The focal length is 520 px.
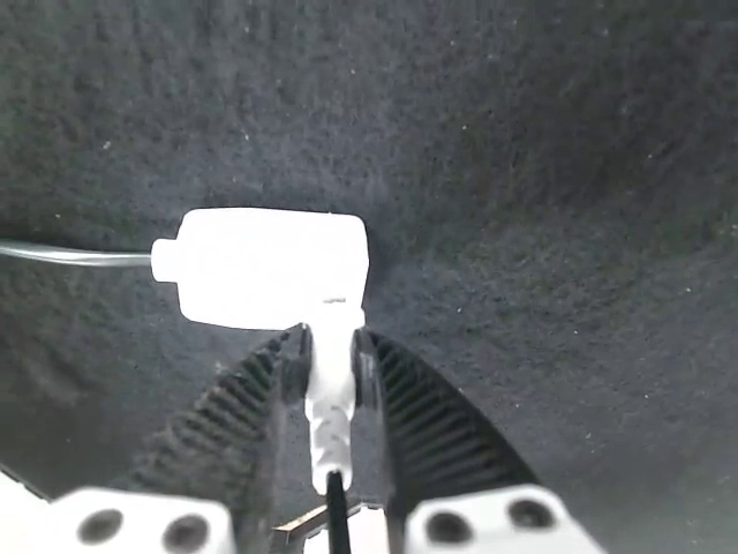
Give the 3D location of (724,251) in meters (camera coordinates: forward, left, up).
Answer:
(0.143, -0.099, 0.005)

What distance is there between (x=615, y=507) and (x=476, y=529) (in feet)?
0.671

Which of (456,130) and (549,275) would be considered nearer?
(456,130)

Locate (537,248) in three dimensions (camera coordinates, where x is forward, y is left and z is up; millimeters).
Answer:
(144, -48, 6)

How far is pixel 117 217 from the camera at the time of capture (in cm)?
14.1

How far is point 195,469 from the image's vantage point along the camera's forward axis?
84 mm

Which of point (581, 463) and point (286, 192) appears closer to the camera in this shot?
point (286, 192)

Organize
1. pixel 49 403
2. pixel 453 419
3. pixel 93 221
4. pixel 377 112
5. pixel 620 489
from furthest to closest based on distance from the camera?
pixel 620 489 > pixel 49 403 > pixel 93 221 > pixel 377 112 > pixel 453 419

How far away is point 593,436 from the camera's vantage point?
0.202 metres

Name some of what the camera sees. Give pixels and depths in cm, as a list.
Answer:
- white socket (271, 268): 13.7 cm

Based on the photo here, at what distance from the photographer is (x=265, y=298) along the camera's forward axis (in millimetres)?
141

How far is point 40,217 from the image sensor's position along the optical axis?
142mm

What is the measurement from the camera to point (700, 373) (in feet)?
0.578

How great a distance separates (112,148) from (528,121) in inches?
3.91

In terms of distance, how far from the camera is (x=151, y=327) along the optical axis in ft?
0.554

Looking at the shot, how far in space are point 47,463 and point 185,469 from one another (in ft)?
0.611

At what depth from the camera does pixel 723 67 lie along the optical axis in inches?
4.40

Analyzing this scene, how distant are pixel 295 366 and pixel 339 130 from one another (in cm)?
5.5
